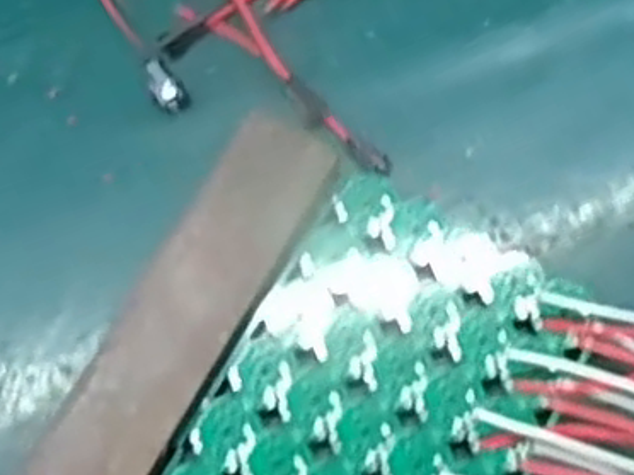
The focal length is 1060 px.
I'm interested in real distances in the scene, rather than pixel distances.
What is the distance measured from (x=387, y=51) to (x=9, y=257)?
0.504ft

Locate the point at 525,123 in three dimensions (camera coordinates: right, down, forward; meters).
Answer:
(0.075, -0.042, 0.382)

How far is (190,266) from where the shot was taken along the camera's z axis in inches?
13.63

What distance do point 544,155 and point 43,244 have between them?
17.8 centimetres

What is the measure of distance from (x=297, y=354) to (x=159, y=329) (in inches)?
1.75

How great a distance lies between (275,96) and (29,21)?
99 millimetres

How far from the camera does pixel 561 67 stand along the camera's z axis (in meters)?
0.386

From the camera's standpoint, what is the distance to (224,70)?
386 mm

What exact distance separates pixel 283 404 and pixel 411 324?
1.89 inches

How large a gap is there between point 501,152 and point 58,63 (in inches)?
6.49

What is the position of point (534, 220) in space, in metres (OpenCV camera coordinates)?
(0.075, -0.007, 0.368)

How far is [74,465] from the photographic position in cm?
33.1

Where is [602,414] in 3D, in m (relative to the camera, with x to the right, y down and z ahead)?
(0.088, 0.054, 0.338)

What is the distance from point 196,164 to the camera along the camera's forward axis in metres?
0.380

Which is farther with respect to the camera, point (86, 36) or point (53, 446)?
point (86, 36)

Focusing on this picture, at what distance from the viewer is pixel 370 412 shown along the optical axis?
34.1cm

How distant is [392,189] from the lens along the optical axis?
14.29 inches

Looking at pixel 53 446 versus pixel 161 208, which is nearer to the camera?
pixel 53 446

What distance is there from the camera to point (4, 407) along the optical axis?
0.349m

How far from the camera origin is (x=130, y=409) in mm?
334
